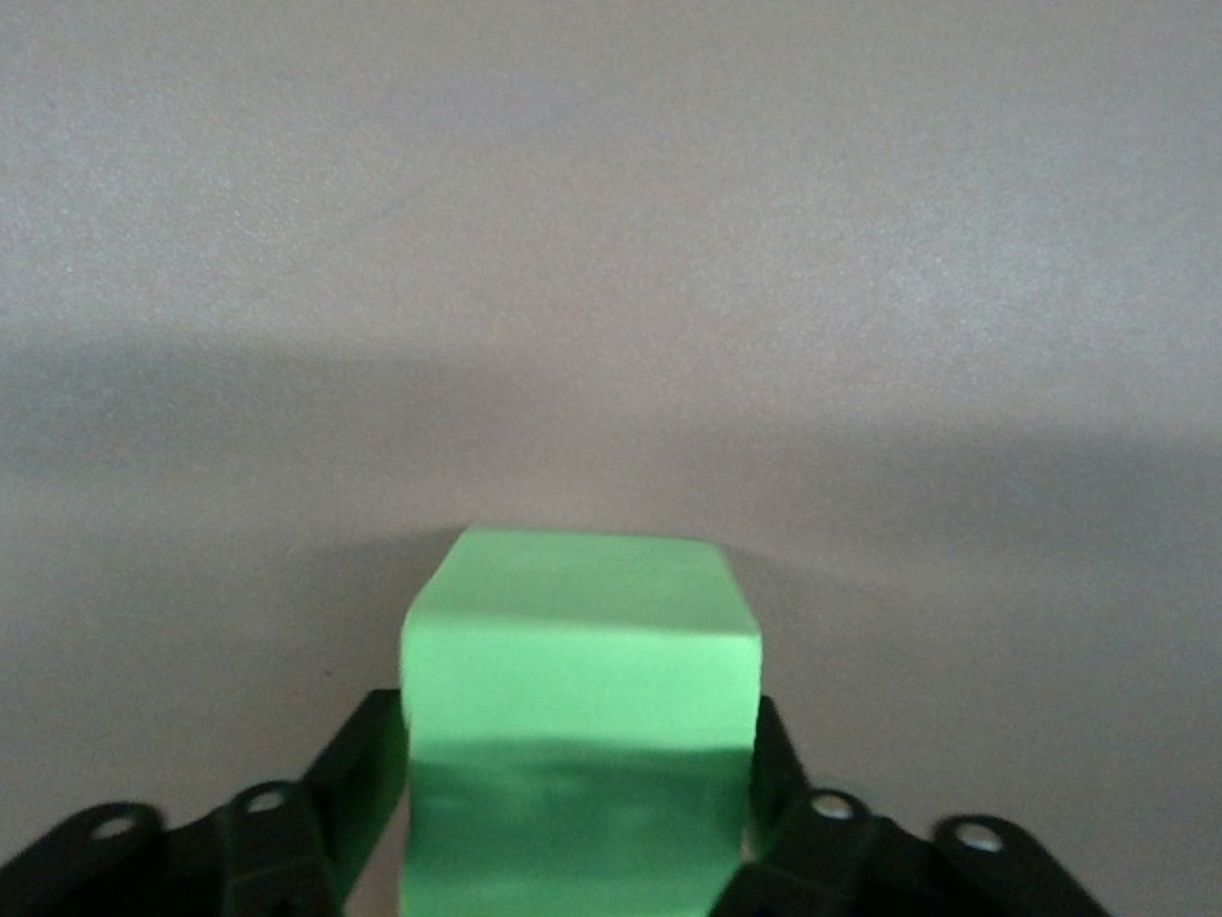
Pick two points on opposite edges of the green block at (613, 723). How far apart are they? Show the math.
True size: about 5.8 cm
Opposite edges: (409, 723), (753, 723)
Size in pixels = 753 - 409 = 344 px
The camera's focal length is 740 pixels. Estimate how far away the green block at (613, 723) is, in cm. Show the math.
Distance = focal length * true size / size in pixels = 740 * 5.8 / 344 = 12.5 cm
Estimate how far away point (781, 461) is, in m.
0.178
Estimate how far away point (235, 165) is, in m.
0.160
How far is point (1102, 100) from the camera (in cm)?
16.9
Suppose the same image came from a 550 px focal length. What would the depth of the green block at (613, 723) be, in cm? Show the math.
Distance = focal length * true size / size in pixels = 550 * 5.8 / 344 = 9.3 cm
